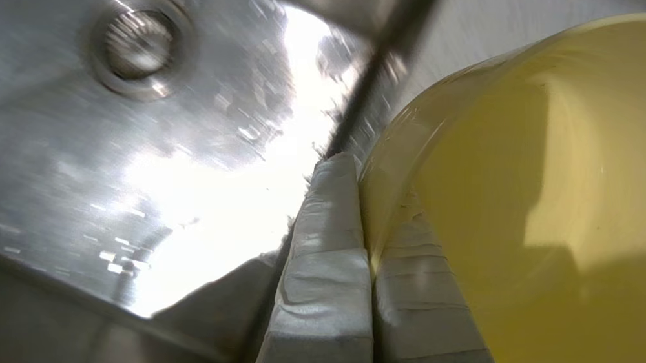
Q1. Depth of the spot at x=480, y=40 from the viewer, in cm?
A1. 24.9 centimeters

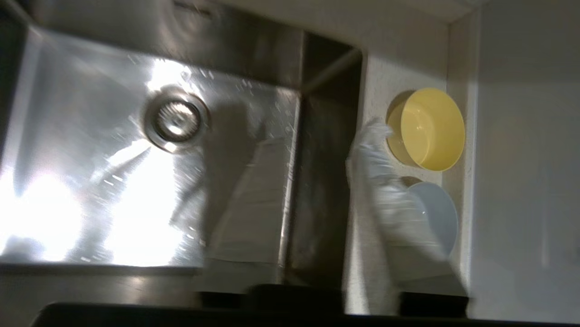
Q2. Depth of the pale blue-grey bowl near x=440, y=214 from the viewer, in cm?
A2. 44.7 centimeters

